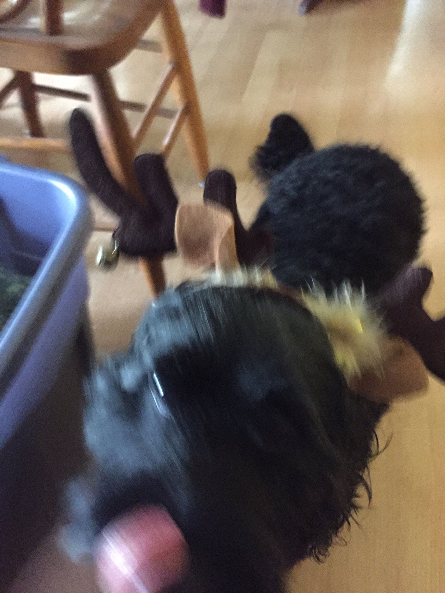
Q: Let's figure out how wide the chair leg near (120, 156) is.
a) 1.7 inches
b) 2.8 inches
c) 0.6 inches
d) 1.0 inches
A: a
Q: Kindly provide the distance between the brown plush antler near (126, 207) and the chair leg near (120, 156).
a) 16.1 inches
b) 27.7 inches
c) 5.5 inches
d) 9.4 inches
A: a
